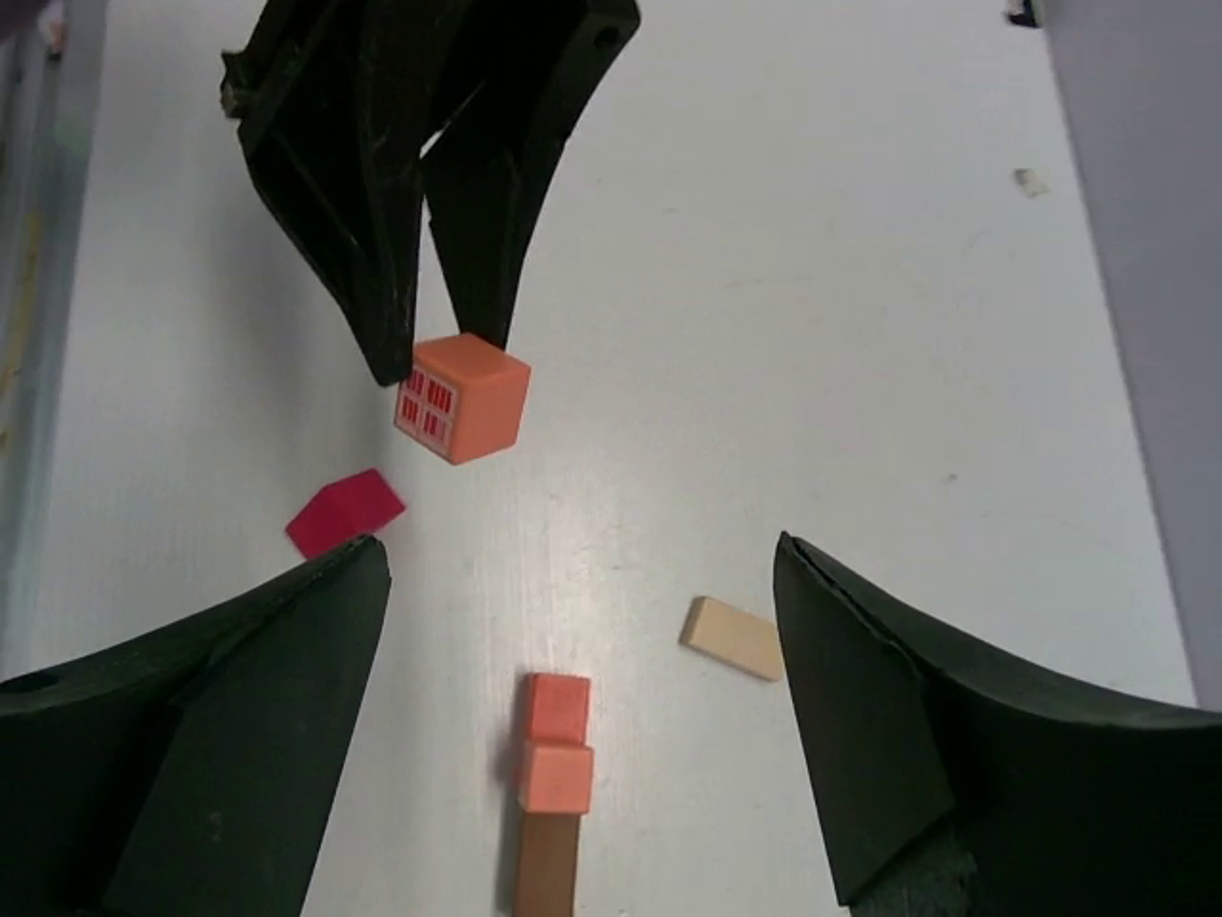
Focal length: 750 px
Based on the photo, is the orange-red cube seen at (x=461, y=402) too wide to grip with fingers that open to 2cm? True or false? True
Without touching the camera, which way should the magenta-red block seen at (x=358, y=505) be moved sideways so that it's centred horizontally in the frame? Right
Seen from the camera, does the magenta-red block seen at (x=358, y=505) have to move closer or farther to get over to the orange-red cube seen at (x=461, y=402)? Closer
